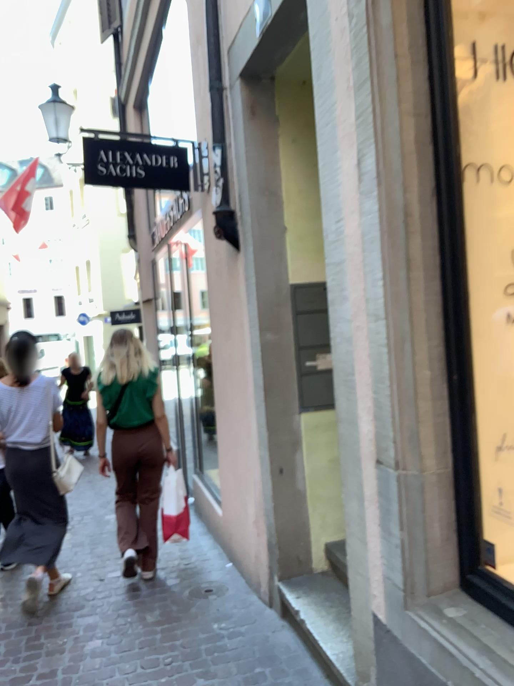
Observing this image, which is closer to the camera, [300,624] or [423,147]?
[423,147]

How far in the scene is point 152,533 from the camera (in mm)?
3773

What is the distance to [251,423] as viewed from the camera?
3080mm

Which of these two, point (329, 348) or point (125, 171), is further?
point (125, 171)

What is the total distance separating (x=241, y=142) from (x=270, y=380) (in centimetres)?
127

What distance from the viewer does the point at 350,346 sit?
1.87 m

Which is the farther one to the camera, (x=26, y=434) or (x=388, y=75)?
(x=26, y=434)

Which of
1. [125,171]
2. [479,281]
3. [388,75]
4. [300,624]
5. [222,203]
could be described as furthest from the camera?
[125,171]

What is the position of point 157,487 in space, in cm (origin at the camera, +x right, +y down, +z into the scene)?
(-66, 97, 378)

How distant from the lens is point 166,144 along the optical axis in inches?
144

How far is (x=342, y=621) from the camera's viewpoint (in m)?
2.41

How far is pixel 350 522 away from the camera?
1996 mm

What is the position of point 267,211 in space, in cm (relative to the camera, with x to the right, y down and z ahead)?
(5, -66, 293)

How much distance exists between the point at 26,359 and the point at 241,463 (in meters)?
1.44

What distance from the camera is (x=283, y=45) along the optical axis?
240 centimetres

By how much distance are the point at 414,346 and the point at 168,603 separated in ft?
8.02

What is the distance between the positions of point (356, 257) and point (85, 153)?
2285 mm

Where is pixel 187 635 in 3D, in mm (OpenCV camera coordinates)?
(-353, 1470, 2869)

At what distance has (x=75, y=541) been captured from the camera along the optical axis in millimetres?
4547

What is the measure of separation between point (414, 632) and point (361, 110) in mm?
1480

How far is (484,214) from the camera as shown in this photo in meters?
1.70

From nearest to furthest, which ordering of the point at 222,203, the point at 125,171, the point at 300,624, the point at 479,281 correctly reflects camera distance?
the point at 479,281 → the point at 300,624 → the point at 222,203 → the point at 125,171

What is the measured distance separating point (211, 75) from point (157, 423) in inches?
84.6
